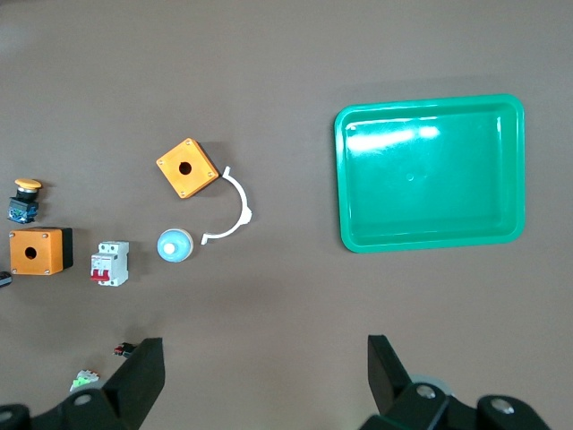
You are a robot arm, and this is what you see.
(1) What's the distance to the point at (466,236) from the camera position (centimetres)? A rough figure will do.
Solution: The camera sees the point at (466,236) at a depth of 63 centimetres.
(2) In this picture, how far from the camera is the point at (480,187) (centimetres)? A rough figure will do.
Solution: The point at (480,187) is at a depth of 64 centimetres.
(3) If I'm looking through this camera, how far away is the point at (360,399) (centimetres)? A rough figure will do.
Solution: The camera sees the point at (360,399) at a depth of 69 centimetres.
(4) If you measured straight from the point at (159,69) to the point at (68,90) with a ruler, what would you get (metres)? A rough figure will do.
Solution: The point at (68,90) lies at a distance from the point at (159,69) of about 0.18 metres.
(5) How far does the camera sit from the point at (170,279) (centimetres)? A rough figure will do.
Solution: In camera coordinates, the point at (170,279) has a depth of 67 centimetres.
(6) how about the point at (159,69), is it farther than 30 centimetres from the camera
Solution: yes
